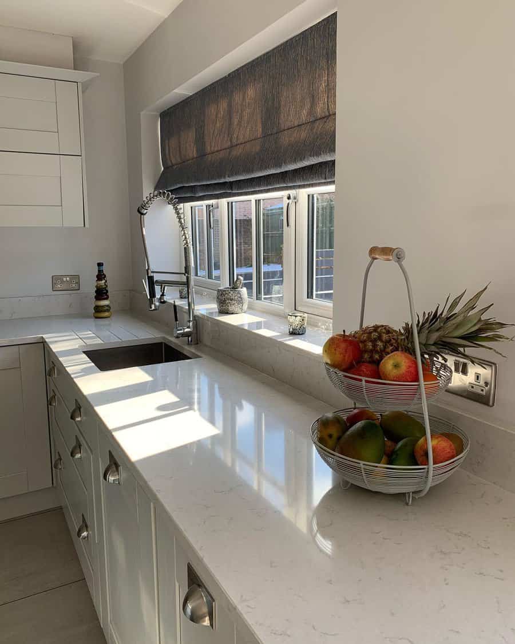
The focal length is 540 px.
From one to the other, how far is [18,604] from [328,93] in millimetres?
2170

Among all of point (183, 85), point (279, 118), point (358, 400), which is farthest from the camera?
point (183, 85)

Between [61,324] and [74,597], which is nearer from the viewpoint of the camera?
[74,597]

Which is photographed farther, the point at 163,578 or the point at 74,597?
the point at 74,597

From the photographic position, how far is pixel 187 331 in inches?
93.4

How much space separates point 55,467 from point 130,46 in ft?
7.32

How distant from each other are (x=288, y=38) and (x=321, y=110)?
364mm

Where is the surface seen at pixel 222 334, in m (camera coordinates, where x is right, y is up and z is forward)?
(-0.15, -0.05, 2.25)

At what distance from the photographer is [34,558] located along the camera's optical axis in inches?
93.1

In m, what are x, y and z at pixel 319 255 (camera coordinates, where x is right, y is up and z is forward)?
(0.25, 0.27, 2.18)

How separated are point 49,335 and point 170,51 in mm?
1471

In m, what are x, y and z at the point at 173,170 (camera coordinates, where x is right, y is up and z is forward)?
(-0.45, 0.81, 2.89)

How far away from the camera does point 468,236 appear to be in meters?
1.15

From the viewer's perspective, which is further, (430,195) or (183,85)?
(183,85)

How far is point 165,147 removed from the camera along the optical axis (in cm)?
297

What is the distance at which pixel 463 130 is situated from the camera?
1.13 metres

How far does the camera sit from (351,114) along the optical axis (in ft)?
4.74

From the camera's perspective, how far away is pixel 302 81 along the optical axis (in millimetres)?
1771

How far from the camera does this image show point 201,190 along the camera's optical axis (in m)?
2.67

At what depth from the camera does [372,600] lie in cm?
78

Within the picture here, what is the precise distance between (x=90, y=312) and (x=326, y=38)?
2.18 meters

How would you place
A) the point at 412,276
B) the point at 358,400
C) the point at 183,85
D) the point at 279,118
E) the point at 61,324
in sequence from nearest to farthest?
the point at 358,400, the point at 412,276, the point at 279,118, the point at 183,85, the point at 61,324

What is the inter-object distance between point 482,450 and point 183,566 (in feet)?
2.15
